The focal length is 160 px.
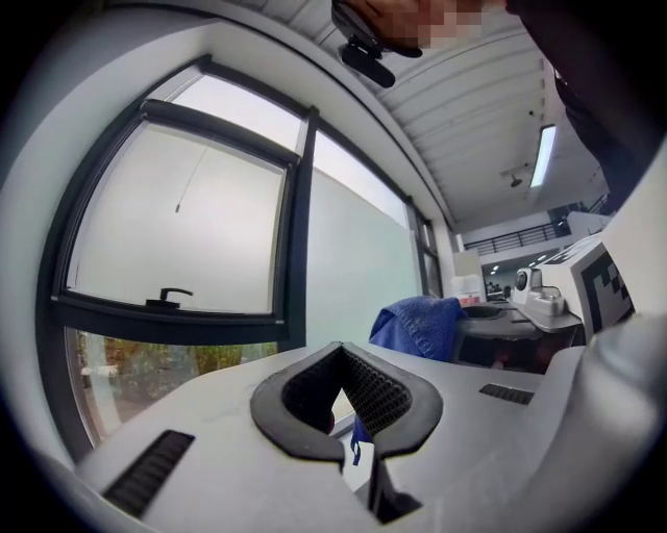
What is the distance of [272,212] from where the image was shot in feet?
2.317

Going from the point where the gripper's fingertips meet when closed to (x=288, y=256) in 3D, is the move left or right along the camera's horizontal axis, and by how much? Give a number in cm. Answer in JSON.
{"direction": "left", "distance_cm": 21.0}

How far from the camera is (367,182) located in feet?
4.466

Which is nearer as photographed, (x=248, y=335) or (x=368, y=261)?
(x=248, y=335)

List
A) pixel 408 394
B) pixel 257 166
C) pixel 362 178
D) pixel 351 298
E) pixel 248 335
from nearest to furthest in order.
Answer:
pixel 408 394, pixel 248 335, pixel 257 166, pixel 351 298, pixel 362 178

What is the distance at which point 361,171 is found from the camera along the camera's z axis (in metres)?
1.333

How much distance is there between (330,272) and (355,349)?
78.4 centimetres

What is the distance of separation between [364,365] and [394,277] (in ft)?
4.519

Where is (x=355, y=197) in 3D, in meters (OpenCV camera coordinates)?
(0.148, -0.519, 1.179)

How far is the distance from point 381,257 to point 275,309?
95.8 cm

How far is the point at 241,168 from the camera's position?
616mm

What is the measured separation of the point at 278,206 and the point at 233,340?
2.027ft

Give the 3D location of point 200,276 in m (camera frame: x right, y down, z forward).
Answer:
(-0.498, 0.049, 0.469)

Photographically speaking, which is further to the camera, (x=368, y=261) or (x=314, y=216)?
(x=368, y=261)

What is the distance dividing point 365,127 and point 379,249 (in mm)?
1094

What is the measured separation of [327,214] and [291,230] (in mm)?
346

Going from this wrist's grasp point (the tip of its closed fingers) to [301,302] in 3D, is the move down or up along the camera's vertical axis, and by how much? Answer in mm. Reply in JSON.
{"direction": "down", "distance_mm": 105}

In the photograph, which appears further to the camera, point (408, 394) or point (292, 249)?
point (292, 249)

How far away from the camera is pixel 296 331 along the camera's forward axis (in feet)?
1.884

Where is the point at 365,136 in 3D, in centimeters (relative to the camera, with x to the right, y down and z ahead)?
(25.9, -116.4, 120.8)

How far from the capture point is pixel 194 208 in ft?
1.545

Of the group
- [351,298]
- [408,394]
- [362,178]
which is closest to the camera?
[408,394]

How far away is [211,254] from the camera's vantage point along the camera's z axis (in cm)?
50.5

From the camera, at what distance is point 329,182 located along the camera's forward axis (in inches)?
39.48

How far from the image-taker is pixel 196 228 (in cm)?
47.4

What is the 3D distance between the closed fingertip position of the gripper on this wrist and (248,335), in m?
0.547

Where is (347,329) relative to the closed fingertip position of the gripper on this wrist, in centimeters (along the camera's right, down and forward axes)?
(5.4, 33.9, 77.5)
